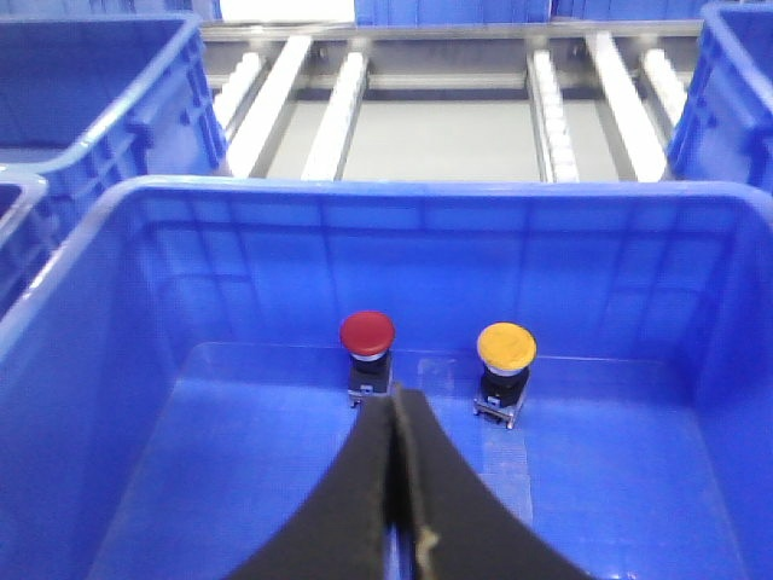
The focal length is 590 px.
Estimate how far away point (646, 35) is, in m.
1.013
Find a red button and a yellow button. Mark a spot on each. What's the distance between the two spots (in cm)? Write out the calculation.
Red button: at (368, 329), depth ≈ 39.7 cm
Yellow button: at (505, 343), depth ≈ 38.3 cm
Gap across the image ≈ 8.9 cm
Depth gap = 39.7 − 38.3 = 1.4 cm
Distance = √(gap across the image² + depth gap²) = √(8.9² + 1.4²) = 9.0 cm
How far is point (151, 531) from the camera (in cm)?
37.7
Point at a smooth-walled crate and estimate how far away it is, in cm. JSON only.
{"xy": [175, 413], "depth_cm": 44.4}
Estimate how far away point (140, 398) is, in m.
0.416
